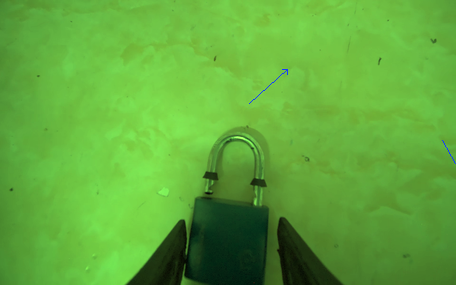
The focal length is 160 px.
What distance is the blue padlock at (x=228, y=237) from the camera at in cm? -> 9 centimeters
